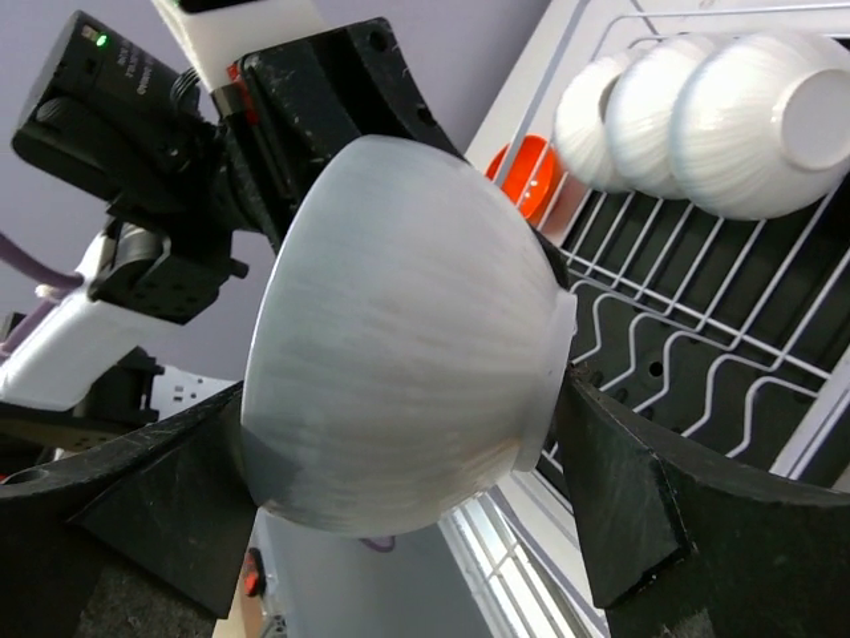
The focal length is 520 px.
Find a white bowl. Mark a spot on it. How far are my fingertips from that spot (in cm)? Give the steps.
Where the fingertips would meet: pixel (416, 381), depth ≈ 14.9 cm
White bowl: pixel (760, 126), depth ≈ 29.6 cm
Ahead = object depth - fingertip depth = 29.6 - 14.9 = 14.7 cm
Right of the fingertips ≈ 19.2 cm
Down from the fingertips ≈ -12.7 cm
Distance = sqrt(ahead^2 + right^2 + down^2) = sqrt(14.7^2 + 19.2^2 + (-12.7)^2) = 27.3 cm
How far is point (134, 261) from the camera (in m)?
0.276
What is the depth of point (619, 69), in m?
0.403
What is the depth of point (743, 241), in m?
0.380
